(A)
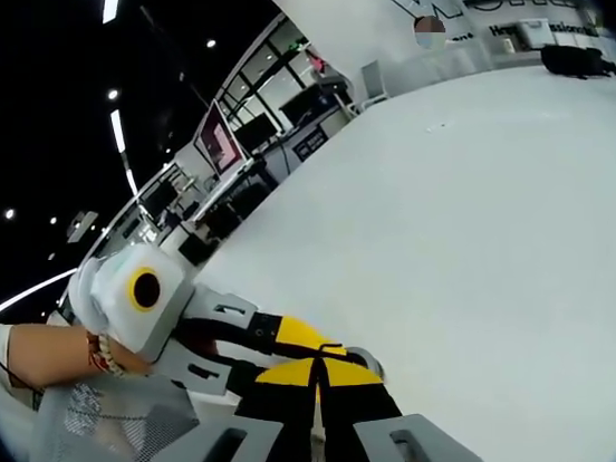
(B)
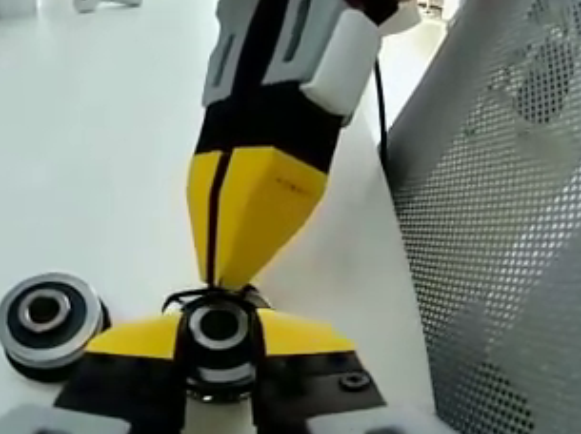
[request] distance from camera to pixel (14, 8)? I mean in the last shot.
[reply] 55.2 cm
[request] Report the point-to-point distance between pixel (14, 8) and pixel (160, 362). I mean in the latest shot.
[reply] 79.3 cm
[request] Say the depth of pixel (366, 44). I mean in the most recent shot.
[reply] 11.8 cm
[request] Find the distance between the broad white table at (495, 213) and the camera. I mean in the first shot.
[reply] 16.6 cm
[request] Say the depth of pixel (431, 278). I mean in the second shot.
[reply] 20.8 cm
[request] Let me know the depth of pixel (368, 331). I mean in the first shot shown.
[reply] 16.6 cm
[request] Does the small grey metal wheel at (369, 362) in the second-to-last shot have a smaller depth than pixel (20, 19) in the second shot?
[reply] yes
